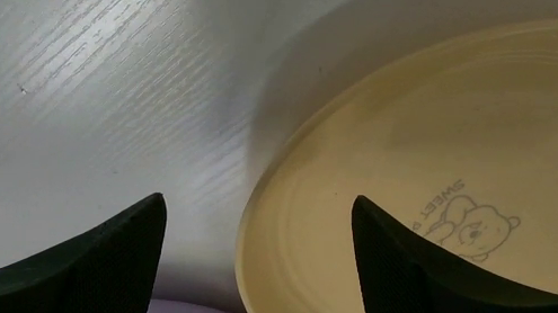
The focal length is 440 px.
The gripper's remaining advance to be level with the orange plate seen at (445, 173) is 2.6 centimeters.
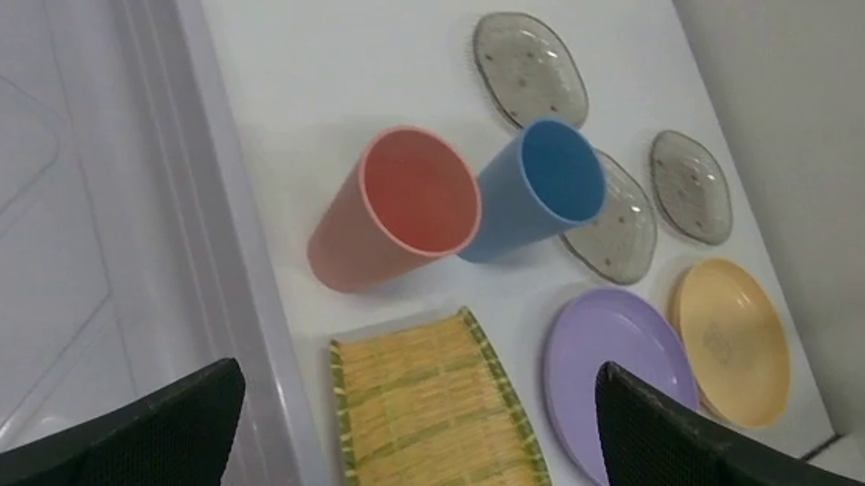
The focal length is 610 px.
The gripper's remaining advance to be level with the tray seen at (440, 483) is 10.6 centimeters.
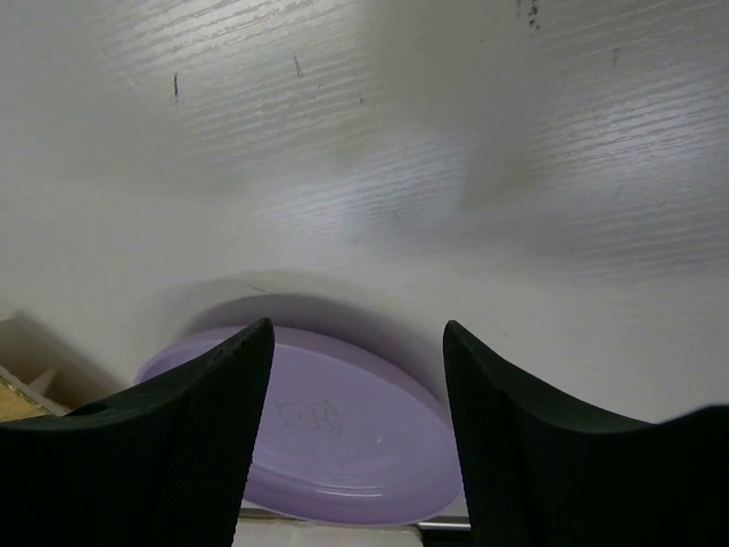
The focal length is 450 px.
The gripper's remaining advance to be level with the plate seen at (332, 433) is 2.2 centimeters.
